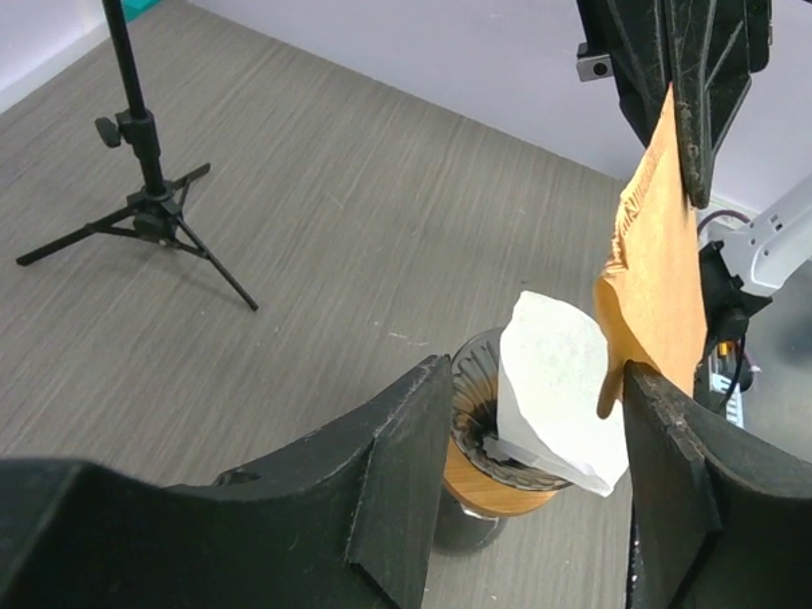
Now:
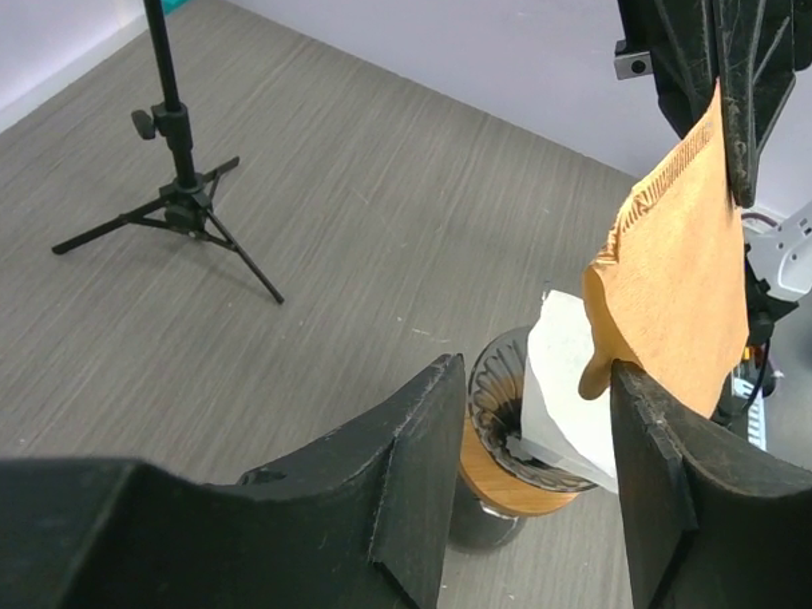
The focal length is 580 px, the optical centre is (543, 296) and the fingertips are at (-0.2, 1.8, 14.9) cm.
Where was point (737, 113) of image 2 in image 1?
[690, 117]
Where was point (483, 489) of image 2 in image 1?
[460, 490]
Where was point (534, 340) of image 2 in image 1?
[506, 341]
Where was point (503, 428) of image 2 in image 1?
[480, 430]
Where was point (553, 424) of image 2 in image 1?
[526, 425]
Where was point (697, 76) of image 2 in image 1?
[651, 81]
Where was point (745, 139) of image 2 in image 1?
[698, 142]
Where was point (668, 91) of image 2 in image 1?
[628, 93]
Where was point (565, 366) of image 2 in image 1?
[539, 366]
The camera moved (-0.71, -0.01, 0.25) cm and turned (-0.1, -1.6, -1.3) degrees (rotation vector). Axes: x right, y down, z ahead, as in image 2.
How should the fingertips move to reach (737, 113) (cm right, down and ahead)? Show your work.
Match in image 1: (690, 117)
Lens distortion: small
With the camera's turn undone = (690, 117) rotated by (0.1, 1.6, 1.3) degrees = (712, 118)
Shift in x = 712 - 737 = -25 px
Pixels from centre = 712 - 543 = 169 px
Depth = (focal length × move right - pixels from centre × move ahead) / shift = (580 × (-0.71) - 169 × 0.25) / (-25) = (-411.8 - 42.25) / (-25) = -454.05 / (-25) = 18.2 cm
Right of the camera = (x - centre x) × depth / focal length = (737 - 543) × 18.2 / 580 = 6.1 cm
Down from the camera = (y - centre y) × depth / focal length = (113 - 296) × 18.2 / 580 = -5.7 cm
Offset = (right, down, depth) - fingertips = (6.1, -5.7, 18.2) - (-0.2, 1.8, 14.9) = (6.3, -7.5, 3.3) cm
Between the fingers? no
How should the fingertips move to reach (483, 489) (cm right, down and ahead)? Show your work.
Match in image 1: (460, 490)
Lens distortion: small
With the camera's turn undone = (460, 490) rotated by (0.1, 1.6, 1.3) degrees = (472, 486)
Shift in x = 472 - 483 = -11 px
Pixels from centre = 472 - 543 = -71 px
Depth = (focal length × move right - pixels from centre × move ahead) / shift = (580 × (-0.71) - (-71) × 0.25) / (-11) = (-411.8 - (-17.75)) / (-11) = -394.05 / (-11) = 35.8 cm
Right of the camera = (x - centre x) × depth / focal length = (483 - 543) × 35.8 / 580 = -3.7 cm
Down from the camera = (y - centre y) × depth / focal length = (489 - 296) × 35.8 / 580 = 11.9 cm
Offset = (right, down, depth) - fingertips = (-3.7, 11.9, 35.8) - (-0.2, 1.8, 14.9) = (-3.5, 10.1, 20.9) cm
Between the fingers? no
